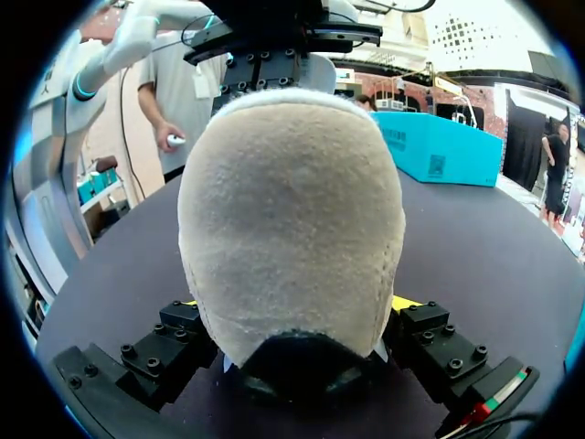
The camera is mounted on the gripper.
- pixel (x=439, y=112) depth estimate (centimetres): 416.9
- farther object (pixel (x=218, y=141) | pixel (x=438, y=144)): pixel (x=438, y=144)
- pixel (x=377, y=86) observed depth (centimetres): 434.2
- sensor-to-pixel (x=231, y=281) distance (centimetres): 4.8
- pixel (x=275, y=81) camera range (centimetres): 8.0
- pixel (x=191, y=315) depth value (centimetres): 6.4
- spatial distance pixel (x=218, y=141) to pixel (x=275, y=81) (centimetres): 6.3
